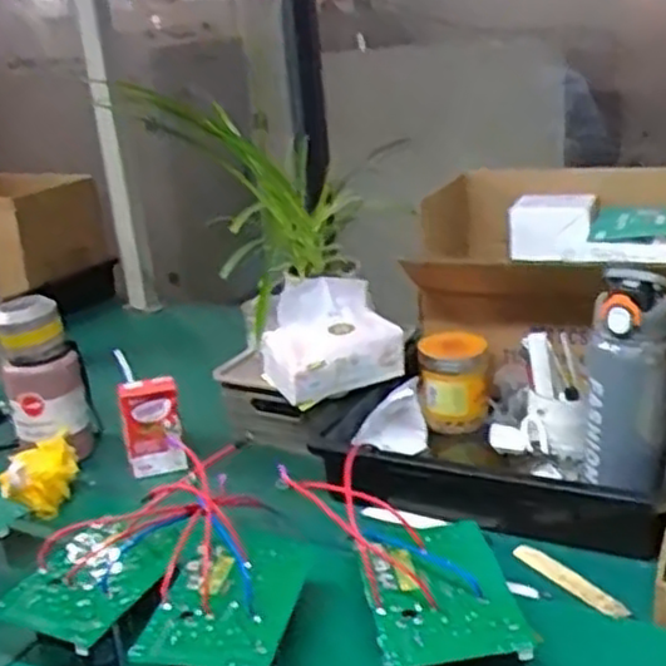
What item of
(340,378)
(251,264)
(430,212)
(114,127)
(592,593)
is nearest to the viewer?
(592,593)

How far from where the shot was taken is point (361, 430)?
101.2cm

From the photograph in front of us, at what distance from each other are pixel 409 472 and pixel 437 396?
0.210 metres

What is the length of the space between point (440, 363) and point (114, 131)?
0.752 meters

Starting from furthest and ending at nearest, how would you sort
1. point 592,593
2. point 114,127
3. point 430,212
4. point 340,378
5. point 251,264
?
point 114,127
point 430,212
point 251,264
point 340,378
point 592,593

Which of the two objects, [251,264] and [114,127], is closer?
[251,264]

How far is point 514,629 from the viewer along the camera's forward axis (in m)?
0.638

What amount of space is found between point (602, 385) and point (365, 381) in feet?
1.003

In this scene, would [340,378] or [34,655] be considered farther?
[340,378]

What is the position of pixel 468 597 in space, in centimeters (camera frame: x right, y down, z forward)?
(10.8, 21.0, 67.1)

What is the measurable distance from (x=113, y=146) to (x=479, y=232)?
0.666m

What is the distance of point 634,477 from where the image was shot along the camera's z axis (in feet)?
2.808

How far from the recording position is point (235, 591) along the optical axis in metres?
0.706

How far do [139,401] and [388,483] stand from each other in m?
0.361

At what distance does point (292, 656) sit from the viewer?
0.688 m

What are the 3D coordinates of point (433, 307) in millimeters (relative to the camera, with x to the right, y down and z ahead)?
(139, -35, 1173)

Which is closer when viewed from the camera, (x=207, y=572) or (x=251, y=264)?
(x=207, y=572)

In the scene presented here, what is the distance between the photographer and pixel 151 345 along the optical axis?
1.451 meters

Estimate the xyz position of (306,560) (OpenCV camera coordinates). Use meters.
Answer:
(-0.024, 0.211, 0.783)

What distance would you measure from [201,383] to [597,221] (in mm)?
667

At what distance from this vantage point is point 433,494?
0.850 meters

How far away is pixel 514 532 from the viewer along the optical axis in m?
0.838

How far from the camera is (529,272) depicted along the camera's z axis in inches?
43.92
